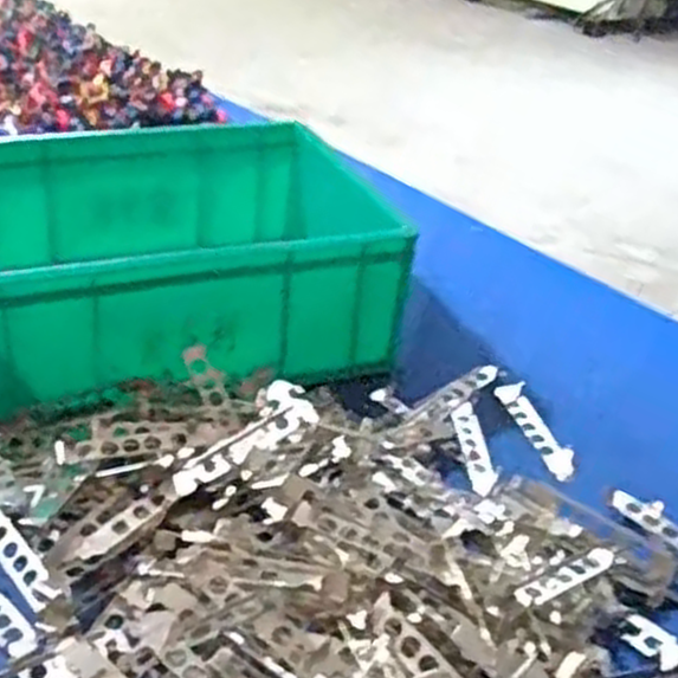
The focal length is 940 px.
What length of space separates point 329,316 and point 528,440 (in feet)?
0.66

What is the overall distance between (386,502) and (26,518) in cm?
25.0

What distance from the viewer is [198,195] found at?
40.99 inches

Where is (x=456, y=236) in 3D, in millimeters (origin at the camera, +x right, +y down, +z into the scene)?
(141, -124, 1142)

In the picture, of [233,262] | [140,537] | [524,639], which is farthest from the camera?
[233,262]

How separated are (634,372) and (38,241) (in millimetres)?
624

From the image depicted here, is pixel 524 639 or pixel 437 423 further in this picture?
pixel 437 423

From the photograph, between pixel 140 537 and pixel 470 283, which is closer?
pixel 140 537

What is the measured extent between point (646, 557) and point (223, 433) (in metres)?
0.32

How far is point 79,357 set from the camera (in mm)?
764

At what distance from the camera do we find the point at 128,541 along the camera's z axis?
2.114 feet

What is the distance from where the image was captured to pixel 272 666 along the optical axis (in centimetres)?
55.1

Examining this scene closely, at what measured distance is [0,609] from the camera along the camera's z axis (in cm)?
60.4

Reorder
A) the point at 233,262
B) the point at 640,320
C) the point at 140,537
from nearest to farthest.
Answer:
the point at 140,537
the point at 233,262
the point at 640,320

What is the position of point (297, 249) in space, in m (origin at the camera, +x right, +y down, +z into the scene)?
(-0.034, -0.074, 0.779)

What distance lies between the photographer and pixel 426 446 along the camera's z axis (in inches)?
30.83

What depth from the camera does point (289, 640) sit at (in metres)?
0.56

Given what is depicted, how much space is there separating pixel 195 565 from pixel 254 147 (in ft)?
1.85

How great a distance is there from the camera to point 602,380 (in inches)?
35.72

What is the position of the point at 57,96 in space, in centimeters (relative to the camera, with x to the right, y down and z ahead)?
(-44.7, -38.5, 147.6)

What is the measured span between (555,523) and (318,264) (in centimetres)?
28.9

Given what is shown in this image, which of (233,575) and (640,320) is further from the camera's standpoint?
(640,320)

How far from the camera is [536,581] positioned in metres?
0.62
